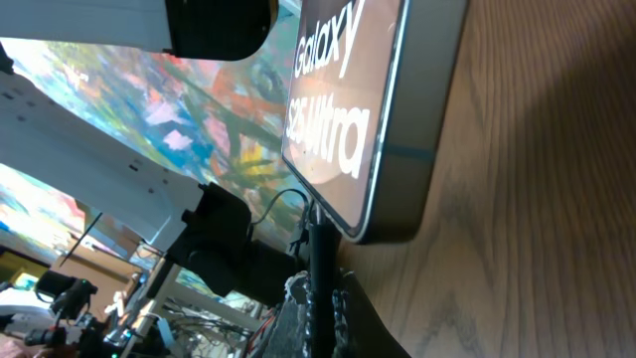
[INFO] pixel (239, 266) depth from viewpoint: 343 millimetres
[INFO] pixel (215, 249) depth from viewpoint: 325 millimetres
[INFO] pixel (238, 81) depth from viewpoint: 988 millimetres
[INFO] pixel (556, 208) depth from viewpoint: 202 millimetres
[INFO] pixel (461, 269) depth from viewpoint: 235 millimetres
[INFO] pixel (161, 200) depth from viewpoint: 302 millimetres
